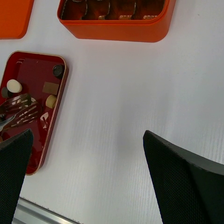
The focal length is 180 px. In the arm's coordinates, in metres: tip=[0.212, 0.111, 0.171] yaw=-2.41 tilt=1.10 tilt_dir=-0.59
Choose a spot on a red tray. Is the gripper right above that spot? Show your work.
Red tray: at (36, 70)
Spot straight below the gripper: (133, 137)
Gap right in the image: about -0.203 m
Gap up in the image: about 0.148 m
Image right, in the arm's axes = (cos(yaw), sin(yaw)) = (cos(-2.41), sin(-2.41)) = (-0.744, -0.668)
Image up, in the arm's axes = (-sin(yaw), cos(yaw)) = (0.668, -0.744)
Move = gap right * image right + gap up * image up = -0.203 * (-0.744, -0.668) + 0.148 * (0.668, -0.744) = (0.250, 0.025) m
New position = tip + move = (0.212, 0.111) + (0.250, 0.025) = (0.462, 0.136) m
Length of the move = sqrt(0.250^2 + 0.025^2) = 0.251 m
Lined up (within 0.02 m)? 0.251 >= 0.02, so no
